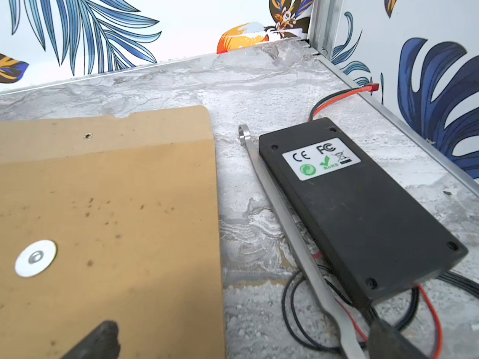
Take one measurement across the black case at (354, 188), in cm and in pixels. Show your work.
Actual span ≈ 14.5 cm
Opposite edges: (312, 121), (415, 284)
Span in the image = √((415 − 312)² + (284 − 121)²) = 193 px
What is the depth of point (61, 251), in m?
0.178
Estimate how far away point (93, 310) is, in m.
0.153
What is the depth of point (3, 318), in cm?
15.1
